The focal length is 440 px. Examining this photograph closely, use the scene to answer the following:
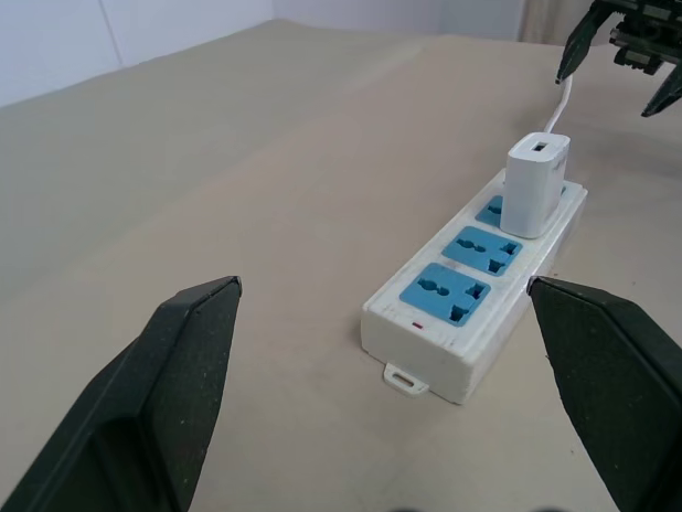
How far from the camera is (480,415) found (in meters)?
0.182

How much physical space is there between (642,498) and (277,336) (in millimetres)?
177

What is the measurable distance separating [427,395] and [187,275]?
0.159m

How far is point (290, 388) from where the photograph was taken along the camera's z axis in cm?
19.8

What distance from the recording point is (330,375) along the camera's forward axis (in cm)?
20.3

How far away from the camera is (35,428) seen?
187 millimetres

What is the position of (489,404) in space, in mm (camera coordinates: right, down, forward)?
(64, 64, 187)

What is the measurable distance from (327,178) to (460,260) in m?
0.167

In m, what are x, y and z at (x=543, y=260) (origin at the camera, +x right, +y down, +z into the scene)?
(0.103, 0.003, 0.221)

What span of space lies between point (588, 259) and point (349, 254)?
145 mm

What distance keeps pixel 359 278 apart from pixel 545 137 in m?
0.125

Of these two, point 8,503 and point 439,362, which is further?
point 439,362

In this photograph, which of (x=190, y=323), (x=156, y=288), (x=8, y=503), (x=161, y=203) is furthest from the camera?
(x=161, y=203)

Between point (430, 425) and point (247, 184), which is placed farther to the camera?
point (247, 184)

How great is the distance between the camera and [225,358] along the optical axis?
9.1cm

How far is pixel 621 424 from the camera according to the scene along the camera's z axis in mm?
69

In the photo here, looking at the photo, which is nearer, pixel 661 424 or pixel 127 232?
pixel 661 424

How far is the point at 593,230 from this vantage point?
284mm

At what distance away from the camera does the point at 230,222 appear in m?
0.311

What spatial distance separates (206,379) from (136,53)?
0.755 meters

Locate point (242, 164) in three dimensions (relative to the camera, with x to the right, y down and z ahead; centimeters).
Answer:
(-8.5, -7.9, 38.0)

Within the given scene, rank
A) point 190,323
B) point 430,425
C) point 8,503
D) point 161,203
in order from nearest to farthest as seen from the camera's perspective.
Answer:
point 8,503 → point 190,323 → point 430,425 → point 161,203

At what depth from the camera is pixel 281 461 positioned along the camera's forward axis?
0.171 metres
